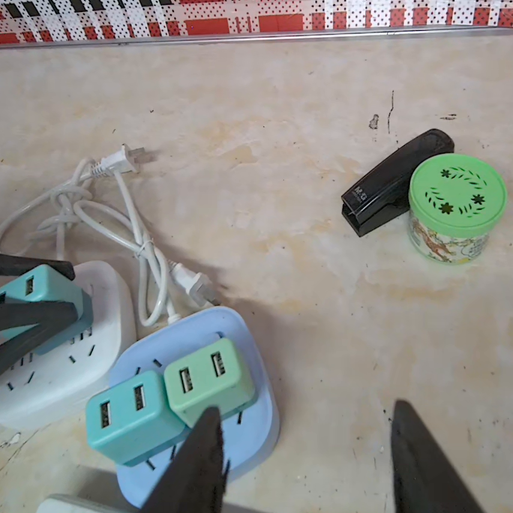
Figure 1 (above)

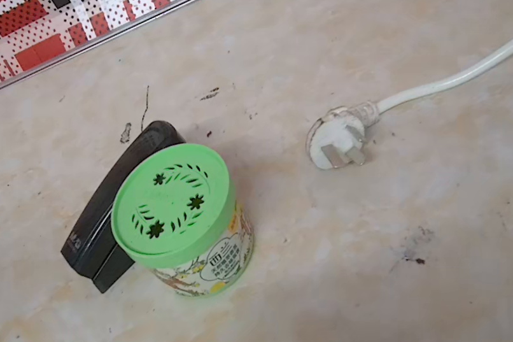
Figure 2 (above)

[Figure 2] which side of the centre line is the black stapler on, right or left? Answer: Left.
